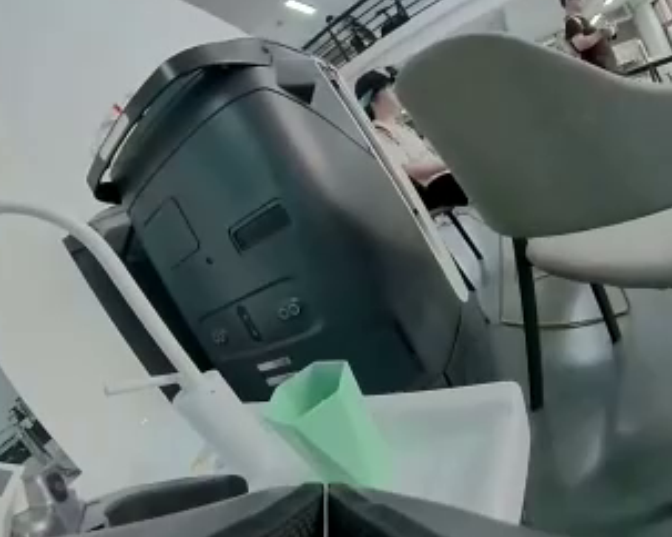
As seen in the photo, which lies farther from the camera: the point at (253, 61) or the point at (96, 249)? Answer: The point at (253, 61).
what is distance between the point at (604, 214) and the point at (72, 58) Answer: 230.6 centimeters.
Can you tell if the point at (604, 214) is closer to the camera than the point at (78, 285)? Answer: Yep.
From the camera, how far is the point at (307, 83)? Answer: 58.3 centimeters.
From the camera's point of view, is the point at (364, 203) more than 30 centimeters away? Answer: Yep.
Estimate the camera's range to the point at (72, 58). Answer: 141.2 centimeters.
